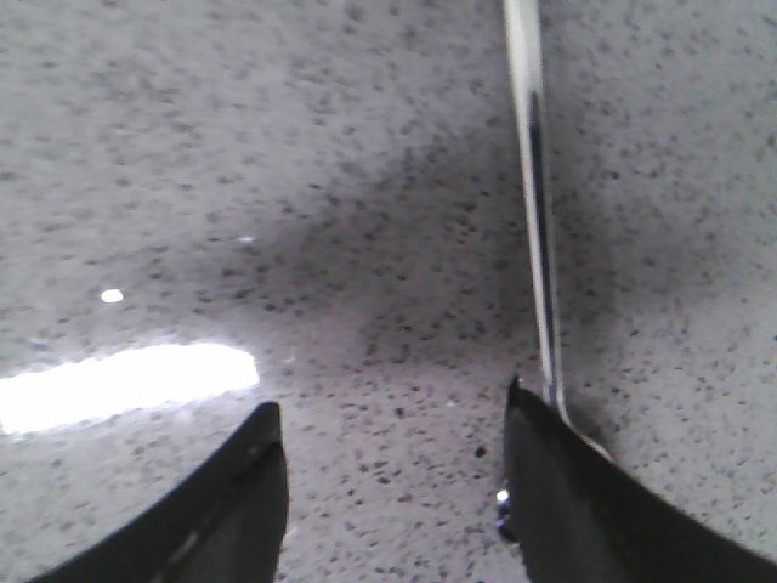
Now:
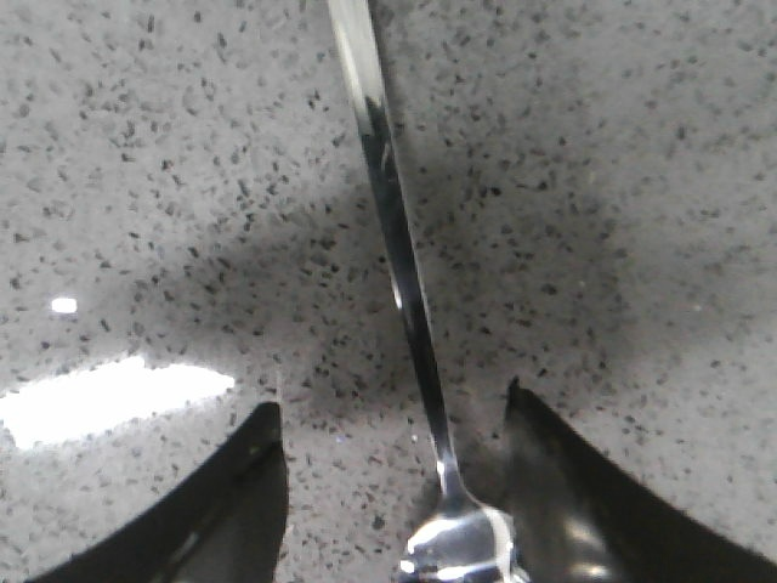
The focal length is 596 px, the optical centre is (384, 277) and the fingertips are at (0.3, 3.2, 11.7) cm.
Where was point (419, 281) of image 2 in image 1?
[532, 247]
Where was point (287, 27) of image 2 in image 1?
[464, 25]
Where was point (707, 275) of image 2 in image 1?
out of view
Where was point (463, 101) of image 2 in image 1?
[597, 98]
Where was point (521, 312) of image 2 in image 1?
[623, 279]
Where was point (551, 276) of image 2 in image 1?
[651, 251]
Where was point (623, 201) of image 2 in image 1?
[718, 192]
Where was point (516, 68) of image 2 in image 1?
[644, 75]
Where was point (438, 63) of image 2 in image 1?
[582, 66]
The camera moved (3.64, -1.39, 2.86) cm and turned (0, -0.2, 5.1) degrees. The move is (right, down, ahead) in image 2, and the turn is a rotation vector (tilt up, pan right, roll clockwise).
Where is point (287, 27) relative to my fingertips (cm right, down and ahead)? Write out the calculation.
Same point in image 1: (464, 25)
Lens distortion: small
Corrected for the turn = (464, 25) rotated by (0, 0.2, -5.1) degrees = (443, 19)
Shift in x = 443 − 287 = 156 px
Pixels from centre = 443 − 384 = 59 px
Depth = (focal length × move right − pixels from centre × move ahead) / shift = (596 × 3.64 − 59 × 2.86) / 156 = (2169.44 − 168.74) / 156 = 2000.7 / 156 = 12.8 cm
Right of the camera = (x − centre x) × depth / focal length = (287 − 384) × 12.8 / 596 = -2.1 cm
Down from the camera = (y − centre y) × depth / focal length = (27 − 277) × 12.8 / 596 = -5.4 cm
Offset = (right, down, depth) − fingertips = (-2.1, -5.4, 12.8) − (0.3, 3.2, 11.7) = (-2.4, -8.6, 1.1) cm
Between the fingers? no
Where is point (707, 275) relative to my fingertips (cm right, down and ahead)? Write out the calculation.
Same point in image 1: out of view, so can't triangulate
Depth by eye ≈ 14.8 cm
Right of the camera = (x − centre x) × depth / focal length = (707 − 384) × 14.8 / 596 = 8.0 cm
Down from the camera = (y − centre y) × depth / focal length = (275 − 277) × 14.8 / 596 = 0.0 cm
Offset = (right, down, depth) − fingertips = (8.0, 0.0, 14.8) − (0.3, 3.2, 11.7) = (7.7, -3.2, 3.1) cm
Between the fingers? no
